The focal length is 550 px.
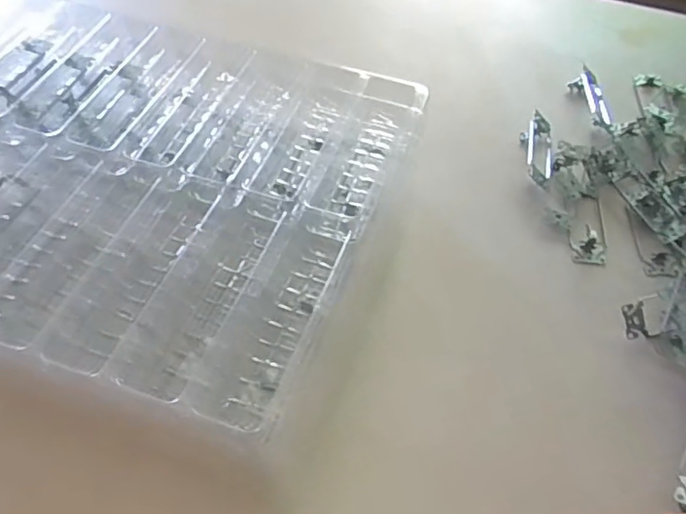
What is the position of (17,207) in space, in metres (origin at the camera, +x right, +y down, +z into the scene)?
(-0.260, -0.040, 0.447)

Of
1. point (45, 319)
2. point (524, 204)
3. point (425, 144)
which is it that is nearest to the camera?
point (45, 319)

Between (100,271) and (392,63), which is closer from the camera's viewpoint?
(100,271)

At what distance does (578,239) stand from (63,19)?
1.860 feet

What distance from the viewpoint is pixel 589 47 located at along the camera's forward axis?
0.742 m

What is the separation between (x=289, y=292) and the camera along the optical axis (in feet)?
1.321

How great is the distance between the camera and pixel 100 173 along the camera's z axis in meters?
0.455

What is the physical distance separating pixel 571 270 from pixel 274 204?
0.306m

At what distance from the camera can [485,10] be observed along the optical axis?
2.577 ft

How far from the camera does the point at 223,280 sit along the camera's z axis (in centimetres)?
40.9

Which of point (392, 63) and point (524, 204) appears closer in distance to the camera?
point (524, 204)

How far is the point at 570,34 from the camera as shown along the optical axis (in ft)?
2.501

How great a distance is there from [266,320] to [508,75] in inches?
20.39

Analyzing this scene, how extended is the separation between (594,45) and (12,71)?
2.289ft

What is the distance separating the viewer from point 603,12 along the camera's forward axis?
2.621ft

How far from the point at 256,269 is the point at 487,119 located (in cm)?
41.3

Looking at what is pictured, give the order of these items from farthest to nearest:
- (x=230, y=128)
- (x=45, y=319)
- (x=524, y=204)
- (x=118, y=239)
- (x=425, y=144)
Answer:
(x=425, y=144)
(x=524, y=204)
(x=230, y=128)
(x=118, y=239)
(x=45, y=319)

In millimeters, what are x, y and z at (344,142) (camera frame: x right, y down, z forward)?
(2, -103, 492)

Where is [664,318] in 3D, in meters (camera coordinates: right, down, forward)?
(0.296, 0.056, 0.498)

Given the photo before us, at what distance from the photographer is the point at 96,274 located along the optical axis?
16.19 inches

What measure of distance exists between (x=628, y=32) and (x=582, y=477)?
650 mm

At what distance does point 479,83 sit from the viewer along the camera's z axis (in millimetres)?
716

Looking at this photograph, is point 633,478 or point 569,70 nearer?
point 633,478
